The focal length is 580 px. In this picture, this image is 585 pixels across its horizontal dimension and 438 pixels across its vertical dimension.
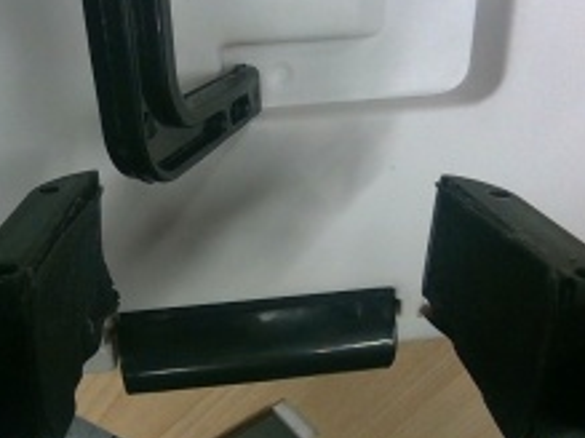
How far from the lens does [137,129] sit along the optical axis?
2.93 inches

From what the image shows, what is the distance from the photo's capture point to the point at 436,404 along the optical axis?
20.0 cm

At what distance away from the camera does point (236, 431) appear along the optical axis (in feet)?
0.61

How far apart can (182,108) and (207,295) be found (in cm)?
6.1

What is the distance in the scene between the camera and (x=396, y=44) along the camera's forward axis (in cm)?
12.1

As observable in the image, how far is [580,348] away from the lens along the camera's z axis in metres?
0.08

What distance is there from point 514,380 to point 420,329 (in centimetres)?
6.5

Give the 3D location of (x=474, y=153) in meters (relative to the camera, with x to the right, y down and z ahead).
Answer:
(0.039, -0.014, 0.131)

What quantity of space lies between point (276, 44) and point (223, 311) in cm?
6.1

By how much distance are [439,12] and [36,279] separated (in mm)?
94

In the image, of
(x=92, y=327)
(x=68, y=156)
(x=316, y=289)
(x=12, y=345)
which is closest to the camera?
(x=12, y=345)

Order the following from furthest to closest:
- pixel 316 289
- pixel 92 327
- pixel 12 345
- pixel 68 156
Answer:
pixel 316 289, pixel 68 156, pixel 92 327, pixel 12 345

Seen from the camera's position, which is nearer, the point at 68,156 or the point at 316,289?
the point at 68,156

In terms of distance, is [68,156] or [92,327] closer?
[92,327]

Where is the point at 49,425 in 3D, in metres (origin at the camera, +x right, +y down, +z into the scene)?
(-0.031, 0.026, 0.071)

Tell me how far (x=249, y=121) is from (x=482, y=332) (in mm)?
59

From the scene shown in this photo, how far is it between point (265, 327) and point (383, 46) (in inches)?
2.65

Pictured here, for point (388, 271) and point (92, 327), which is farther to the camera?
point (388, 271)

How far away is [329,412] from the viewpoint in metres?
0.19

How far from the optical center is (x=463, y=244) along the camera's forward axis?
0.310 feet

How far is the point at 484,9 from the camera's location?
12.1 cm

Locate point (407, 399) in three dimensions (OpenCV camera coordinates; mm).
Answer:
(36, 58, 196)

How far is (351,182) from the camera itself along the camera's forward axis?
129 mm
